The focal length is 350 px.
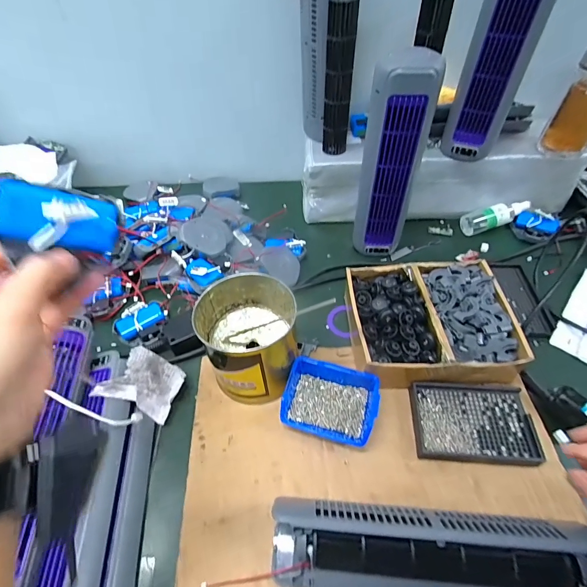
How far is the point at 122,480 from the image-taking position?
381mm

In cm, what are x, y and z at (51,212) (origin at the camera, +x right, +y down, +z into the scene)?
(-14.1, -4.7, 20.2)

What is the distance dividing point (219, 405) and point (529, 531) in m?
0.35

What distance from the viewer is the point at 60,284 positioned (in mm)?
225

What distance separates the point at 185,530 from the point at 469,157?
672 millimetres

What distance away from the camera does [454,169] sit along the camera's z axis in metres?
0.62

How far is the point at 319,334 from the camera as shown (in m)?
0.53

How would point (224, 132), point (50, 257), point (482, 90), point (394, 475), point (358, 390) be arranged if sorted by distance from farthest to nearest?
point (224, 132), point (482, 90), point (358, 390), point (394, 475), point (50, 257)

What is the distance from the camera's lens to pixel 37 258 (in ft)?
0.70

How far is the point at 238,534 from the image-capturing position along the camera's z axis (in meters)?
0.37

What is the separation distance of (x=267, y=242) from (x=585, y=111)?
1.819 ft

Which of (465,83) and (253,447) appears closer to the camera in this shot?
(253,447)

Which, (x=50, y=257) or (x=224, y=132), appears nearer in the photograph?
(x=50, y=257)

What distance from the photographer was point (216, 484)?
0.40 metres

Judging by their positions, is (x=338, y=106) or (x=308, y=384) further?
(x=338, y=106)

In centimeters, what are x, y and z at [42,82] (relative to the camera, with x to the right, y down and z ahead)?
(-89.6, -75.2, 123.9)

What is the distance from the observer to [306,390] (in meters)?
0.45

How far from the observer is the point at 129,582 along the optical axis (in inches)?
13.44

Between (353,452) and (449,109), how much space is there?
554 millimetres

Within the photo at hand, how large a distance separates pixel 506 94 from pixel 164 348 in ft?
2.06

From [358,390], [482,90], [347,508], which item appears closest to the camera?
[347,508]

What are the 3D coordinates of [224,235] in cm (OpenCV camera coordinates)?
(-12.0, -10.0, 59.9)

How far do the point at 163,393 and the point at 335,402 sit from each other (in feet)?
0.74
